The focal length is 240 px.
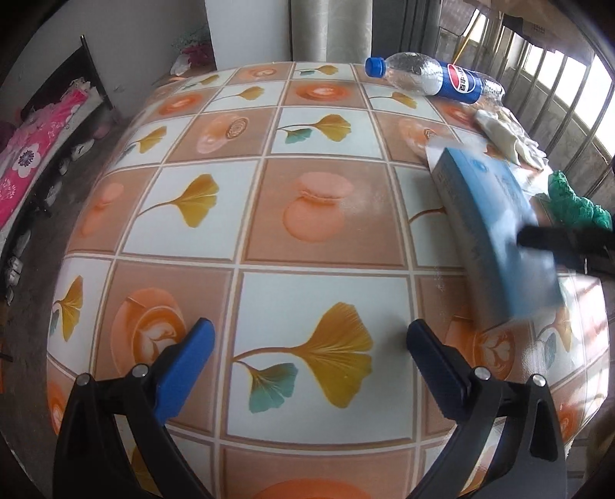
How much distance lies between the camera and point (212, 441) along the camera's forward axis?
0.284 feet

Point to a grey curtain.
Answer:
[330, 31]

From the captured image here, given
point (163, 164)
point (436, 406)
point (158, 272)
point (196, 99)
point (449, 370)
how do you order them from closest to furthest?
point (449, 370) < point (436, 406) < point (158, 272) < point (163, 164) < point (196, 99)

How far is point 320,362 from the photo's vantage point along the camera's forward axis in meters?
0.109

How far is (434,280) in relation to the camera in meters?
0.127

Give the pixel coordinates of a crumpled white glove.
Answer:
[506,134]

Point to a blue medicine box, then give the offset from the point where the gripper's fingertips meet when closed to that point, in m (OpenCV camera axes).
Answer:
[495, 230], offset (0.109, -0.050, -0.026)

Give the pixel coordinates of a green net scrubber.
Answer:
[577,203]

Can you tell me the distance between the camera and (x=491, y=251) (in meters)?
0.102

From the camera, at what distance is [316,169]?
170 mm

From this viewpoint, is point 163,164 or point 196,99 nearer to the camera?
point 163,164

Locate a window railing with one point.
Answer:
(569,96)

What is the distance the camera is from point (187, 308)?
0.121 metres

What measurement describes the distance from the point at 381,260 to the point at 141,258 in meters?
0.158

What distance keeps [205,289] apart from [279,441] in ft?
0.304

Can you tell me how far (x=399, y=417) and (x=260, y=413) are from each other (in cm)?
7.1

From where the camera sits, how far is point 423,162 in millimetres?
177

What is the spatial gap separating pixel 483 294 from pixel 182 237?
0.190 m

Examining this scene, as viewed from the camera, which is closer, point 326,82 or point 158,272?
point 158,272

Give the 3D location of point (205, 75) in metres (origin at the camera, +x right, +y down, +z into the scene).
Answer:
(-0.193, -0.345, 0.315)

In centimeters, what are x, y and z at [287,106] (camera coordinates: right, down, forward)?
(-2.3, -16.7, 22.2)

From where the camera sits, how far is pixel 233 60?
62.9 cm

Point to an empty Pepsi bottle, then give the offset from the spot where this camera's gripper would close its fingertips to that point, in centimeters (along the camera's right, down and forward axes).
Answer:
[430, 77], offset (16.4, -27.6, 8.4)
